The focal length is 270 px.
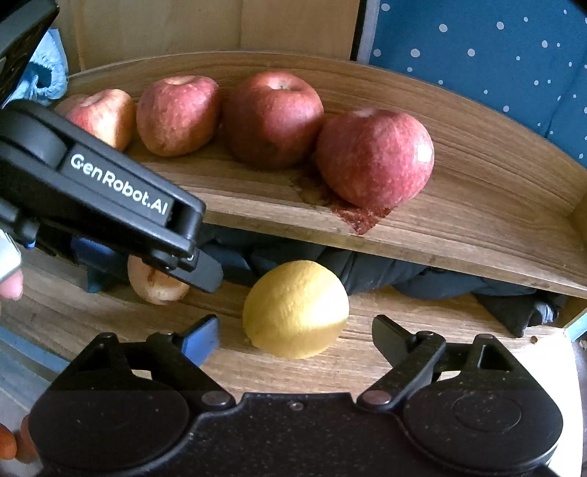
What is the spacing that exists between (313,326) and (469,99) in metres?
0.206

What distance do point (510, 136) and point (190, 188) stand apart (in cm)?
26.1

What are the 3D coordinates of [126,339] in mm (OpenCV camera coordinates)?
(-121, 60, 161)

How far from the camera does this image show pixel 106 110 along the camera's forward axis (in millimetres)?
144

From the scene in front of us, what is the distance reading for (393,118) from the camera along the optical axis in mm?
126

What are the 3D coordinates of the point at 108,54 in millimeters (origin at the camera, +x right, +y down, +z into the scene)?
(-198, -210, 177)

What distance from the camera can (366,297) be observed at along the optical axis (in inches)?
8.02

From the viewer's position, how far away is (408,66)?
0.530 feet

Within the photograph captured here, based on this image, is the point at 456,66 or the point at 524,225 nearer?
the point at 456,66

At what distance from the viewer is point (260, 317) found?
0.146m

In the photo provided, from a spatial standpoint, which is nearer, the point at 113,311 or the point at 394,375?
the point at 394,375

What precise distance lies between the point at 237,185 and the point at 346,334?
0.123 m

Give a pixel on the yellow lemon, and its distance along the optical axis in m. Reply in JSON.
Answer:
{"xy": [296, 309], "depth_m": 0.139}

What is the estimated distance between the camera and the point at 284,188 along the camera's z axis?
168mm

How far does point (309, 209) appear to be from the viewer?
0.159m

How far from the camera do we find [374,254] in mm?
157

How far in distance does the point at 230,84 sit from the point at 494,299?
287mm

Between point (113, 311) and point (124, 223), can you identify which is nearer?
point (124, 223)
